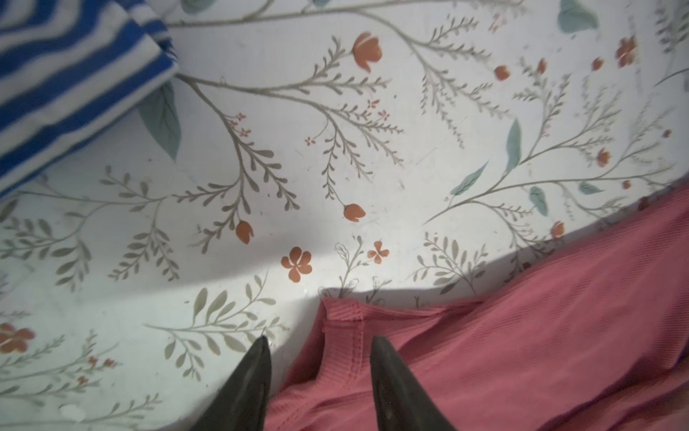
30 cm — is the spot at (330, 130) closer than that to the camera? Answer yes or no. Yes
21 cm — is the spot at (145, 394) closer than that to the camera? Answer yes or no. Yes
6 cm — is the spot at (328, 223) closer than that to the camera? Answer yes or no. No
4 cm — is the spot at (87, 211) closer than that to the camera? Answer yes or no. No
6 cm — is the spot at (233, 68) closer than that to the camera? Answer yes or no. No
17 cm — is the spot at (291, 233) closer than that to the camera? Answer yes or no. Yes
